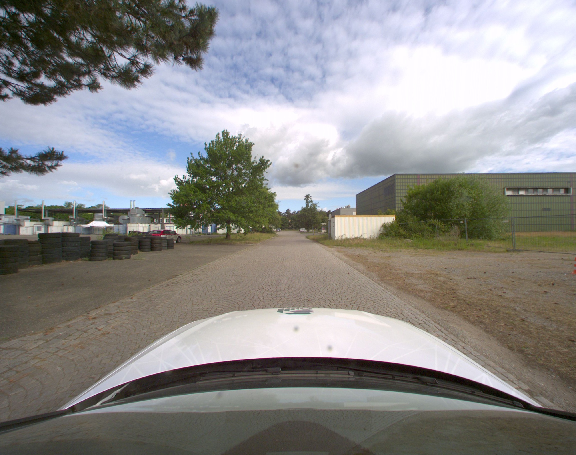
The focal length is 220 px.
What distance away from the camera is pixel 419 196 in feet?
77.9

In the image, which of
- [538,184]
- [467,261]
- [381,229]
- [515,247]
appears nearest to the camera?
[467,261]

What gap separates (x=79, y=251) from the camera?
10464 mm

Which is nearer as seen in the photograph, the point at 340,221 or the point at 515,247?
the point at 515,247

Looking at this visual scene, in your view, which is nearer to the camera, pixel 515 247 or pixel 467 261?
pixel 467 261

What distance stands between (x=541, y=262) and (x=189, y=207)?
22.6 m

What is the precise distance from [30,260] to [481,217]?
31794 mm

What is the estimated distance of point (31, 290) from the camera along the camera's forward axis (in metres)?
5.46

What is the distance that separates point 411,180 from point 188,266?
3747 cm

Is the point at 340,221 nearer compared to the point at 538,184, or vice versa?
the point at 340,221

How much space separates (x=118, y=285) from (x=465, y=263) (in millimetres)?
12138

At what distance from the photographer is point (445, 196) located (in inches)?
820

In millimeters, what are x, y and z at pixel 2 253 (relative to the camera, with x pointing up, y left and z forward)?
(-880, 9563, 7124)

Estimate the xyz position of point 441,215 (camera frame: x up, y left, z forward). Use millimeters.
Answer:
(1012, -14670, 21159)

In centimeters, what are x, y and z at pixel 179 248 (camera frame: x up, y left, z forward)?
(-182, 915, 1754)

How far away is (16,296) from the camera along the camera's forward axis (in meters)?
4.95

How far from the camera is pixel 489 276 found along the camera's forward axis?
6458mm

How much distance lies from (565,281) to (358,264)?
563cm

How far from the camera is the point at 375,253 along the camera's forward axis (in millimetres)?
12794

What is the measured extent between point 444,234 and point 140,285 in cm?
2308

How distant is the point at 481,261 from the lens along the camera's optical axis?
9116mm

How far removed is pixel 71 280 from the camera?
641 centimetres

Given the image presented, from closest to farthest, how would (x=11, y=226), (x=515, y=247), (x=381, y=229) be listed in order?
(x=515, y=247), (x=381, y=229), (x=11, y=226)
